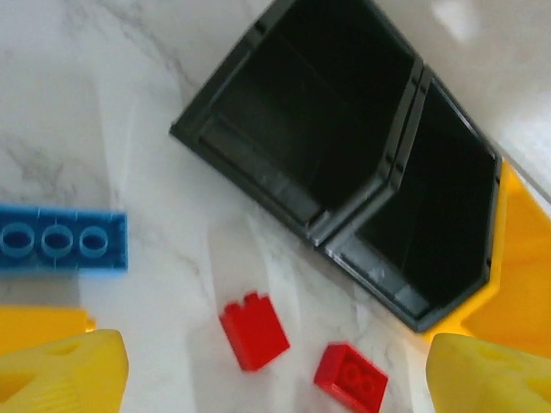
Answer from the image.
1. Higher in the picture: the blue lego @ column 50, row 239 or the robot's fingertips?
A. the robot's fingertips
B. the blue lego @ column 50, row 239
B
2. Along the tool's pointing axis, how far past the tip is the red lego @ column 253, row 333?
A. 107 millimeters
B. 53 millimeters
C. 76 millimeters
A
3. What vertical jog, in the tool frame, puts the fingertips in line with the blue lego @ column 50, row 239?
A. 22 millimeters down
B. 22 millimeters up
A
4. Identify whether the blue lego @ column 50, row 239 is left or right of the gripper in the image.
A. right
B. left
B
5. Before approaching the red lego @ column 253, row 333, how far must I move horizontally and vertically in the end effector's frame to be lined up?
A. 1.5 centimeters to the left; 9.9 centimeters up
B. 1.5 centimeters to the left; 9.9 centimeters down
B
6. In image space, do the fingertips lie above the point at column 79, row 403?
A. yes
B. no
A
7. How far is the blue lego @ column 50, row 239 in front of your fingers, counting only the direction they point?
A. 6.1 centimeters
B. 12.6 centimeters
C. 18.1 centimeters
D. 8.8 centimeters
D
